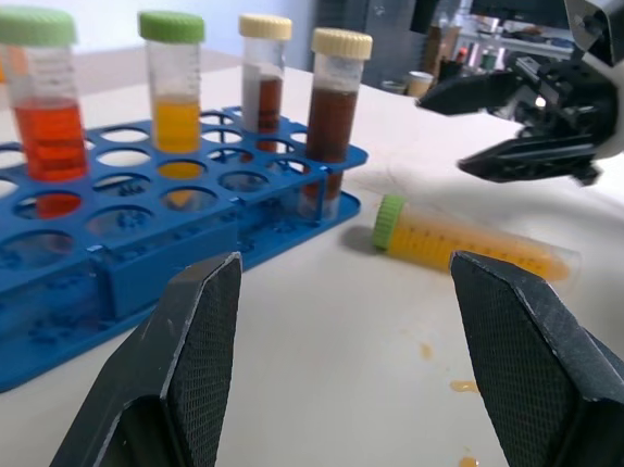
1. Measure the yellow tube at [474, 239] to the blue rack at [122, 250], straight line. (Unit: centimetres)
19.3 cm.
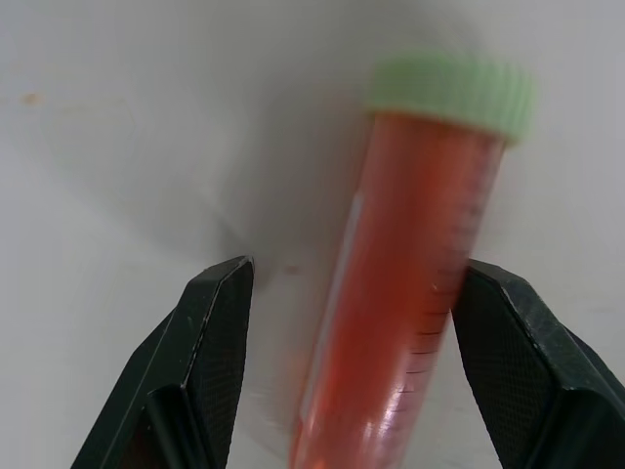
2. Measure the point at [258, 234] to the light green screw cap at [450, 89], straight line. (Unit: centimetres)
5.8 cm.
